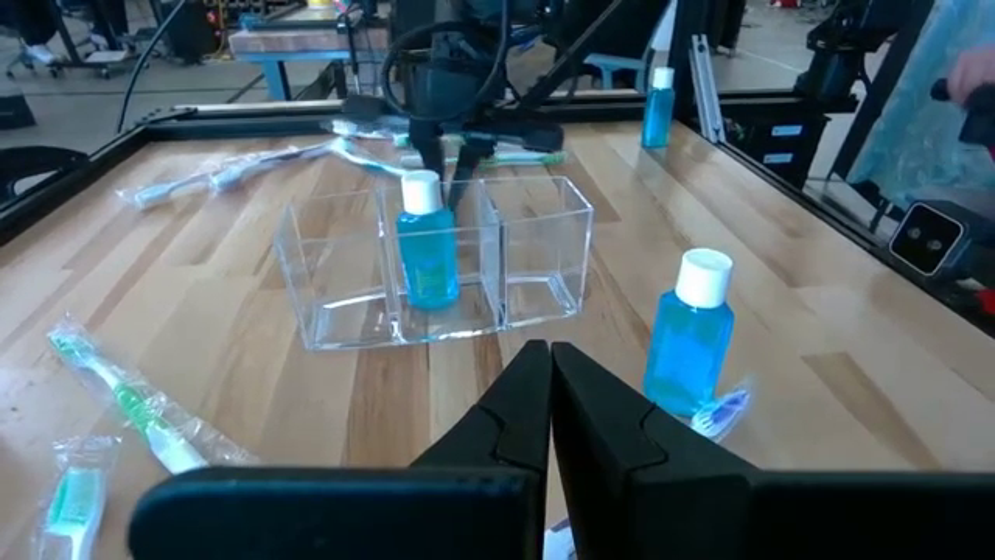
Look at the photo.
- I want to know how far the toothbrush seen at (174, 451) is from the camera. I need it in inches.
- The toothbrush seen at (174, 451) sits 10.8in from the camera.
- Ranking the small blue bottle seen at (658, 115) and the white cap seen at (706, 265) by distance from the camera, which comes out farther?
- Of the pair the small blue bottle seen at (658, 115) and the white cap seen at (706, 265), the one farther out is the small blue bottle.
- the white cap seen at (706, 265), width
I need it in inches.
- The real width of the white cap seen at (706, 265) is roughly 0.9in.
